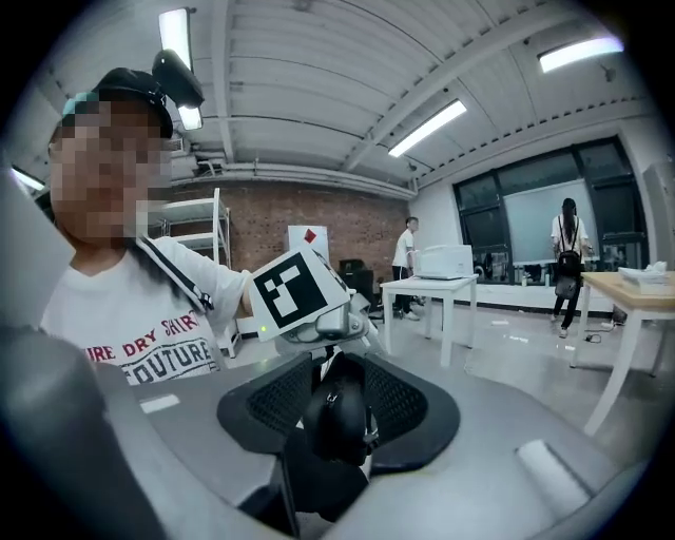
**Question:** Camera-to-point at [346, 269] range?
**Answer:** Somewhere near 1.89 m.

**Question:** Estimate how far from the lens the point at [265, 154] is.
**Answer:** 2.07 m from the camera.

**Question:** Please identify which of the point at [349, 281] and the point at [334, 160] is nearest the camera.
**Answer:** The closer one is the point at [349, 281].

**Question:** is the point at [400, 342] further away than 2 m from cam
**Answer:** no

**Question:** distance camera the point at [397, 168]
**Answer:** Depth: 2.74 m.

**Question:** How far apart are the point at [346, 269] and the point at [400, 342] in real space, point to point?
**Answer:** Around 1.05 m.

**Question:** What is the Euclidean distance between the point at [397, 168] and the point at [257, 224]?
**Answer:** 2.81 m or so.

**Question:** i need the depth for the point at [257, 224]
**Answer:** Depth: 2.32 m.

